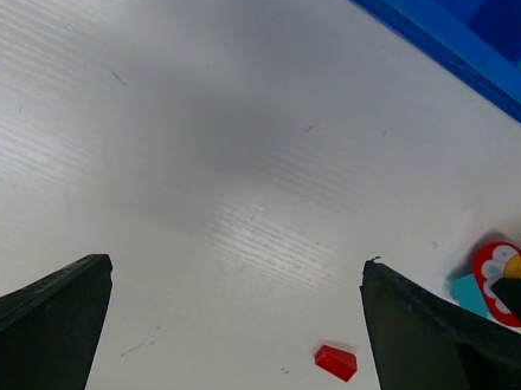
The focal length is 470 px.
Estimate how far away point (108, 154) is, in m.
0.273
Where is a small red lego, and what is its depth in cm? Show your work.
Pixel: (332, 359)
Edge pixels: (319, 350), (356, 372)
Size in the image = sqrt((356 - 319)^2 + (372 - 350)^2) = 43 px
Actual size ≈ 3.5 cm
Distance = focal length * actual size / size in the image = 470 * 3.5 / 43 = 38.3 cm
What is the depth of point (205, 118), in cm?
27.3
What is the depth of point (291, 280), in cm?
34.4
